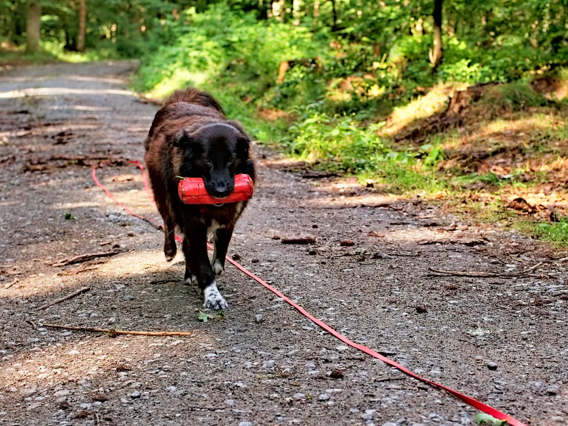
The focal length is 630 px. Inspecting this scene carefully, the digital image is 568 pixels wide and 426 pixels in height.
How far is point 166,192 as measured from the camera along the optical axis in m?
4.88

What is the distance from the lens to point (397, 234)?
629 cm

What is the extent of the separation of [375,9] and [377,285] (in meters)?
9.75

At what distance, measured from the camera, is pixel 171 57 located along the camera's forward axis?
72.2ft

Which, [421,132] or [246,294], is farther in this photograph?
[421,132]

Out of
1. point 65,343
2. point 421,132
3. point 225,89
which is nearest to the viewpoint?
point 65,343

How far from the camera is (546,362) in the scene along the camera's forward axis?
3420 millimetres

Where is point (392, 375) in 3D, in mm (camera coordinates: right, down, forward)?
(578, 862, 3332)

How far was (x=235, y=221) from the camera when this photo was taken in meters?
4.85

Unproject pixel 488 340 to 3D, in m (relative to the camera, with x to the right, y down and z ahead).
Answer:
(1.24, 0.77, 3.79)

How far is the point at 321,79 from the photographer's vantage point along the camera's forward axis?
45.6 ft

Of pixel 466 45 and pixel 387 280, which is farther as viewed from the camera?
pixel 466 45

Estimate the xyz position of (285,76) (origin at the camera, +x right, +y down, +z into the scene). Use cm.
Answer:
(4, -322, 1483)

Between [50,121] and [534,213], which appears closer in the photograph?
[534,213]

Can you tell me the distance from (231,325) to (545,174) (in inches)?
207

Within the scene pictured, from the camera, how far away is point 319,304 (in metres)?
4.47

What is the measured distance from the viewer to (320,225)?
680cm

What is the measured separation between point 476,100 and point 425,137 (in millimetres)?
1098

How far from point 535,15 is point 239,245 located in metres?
8.71

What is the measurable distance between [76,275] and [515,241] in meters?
3.96

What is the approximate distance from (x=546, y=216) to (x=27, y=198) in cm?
632

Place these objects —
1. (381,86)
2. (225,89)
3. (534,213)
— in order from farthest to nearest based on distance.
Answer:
(225,89)
(381,86)
(534,213)

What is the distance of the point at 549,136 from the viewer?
29.0 feet
